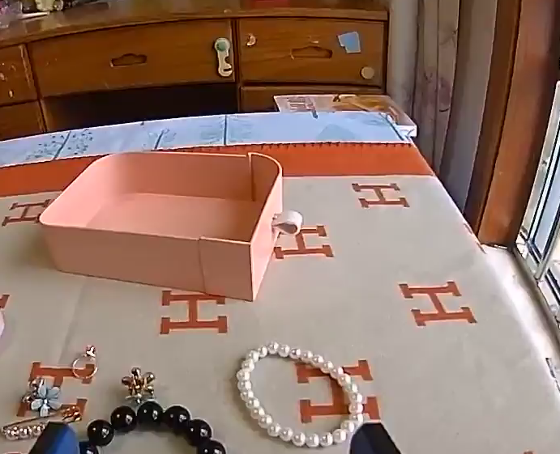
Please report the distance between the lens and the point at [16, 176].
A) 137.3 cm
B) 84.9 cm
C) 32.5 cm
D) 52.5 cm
D
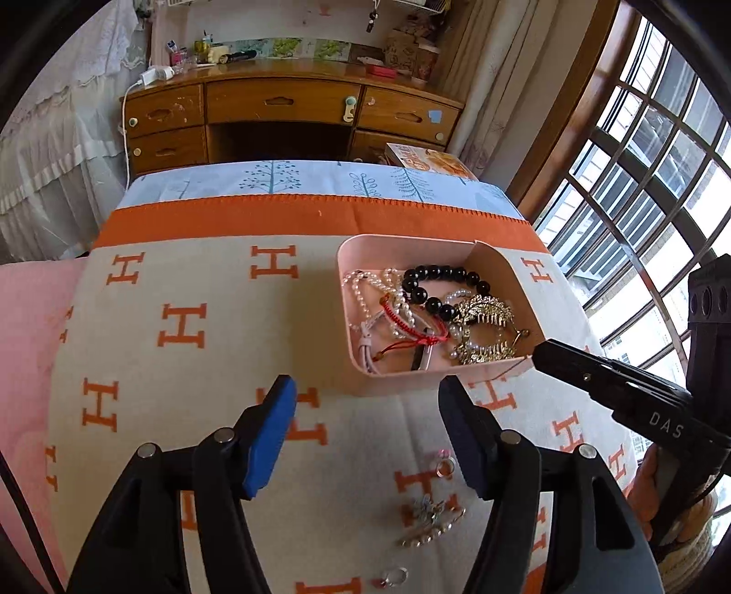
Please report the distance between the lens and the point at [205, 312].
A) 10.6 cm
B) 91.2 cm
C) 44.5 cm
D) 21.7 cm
D
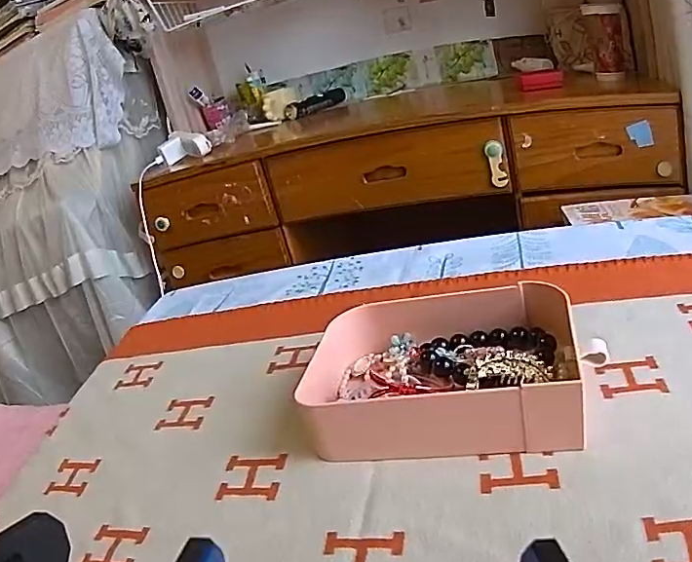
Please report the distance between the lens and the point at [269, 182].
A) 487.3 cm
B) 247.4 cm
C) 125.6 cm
C
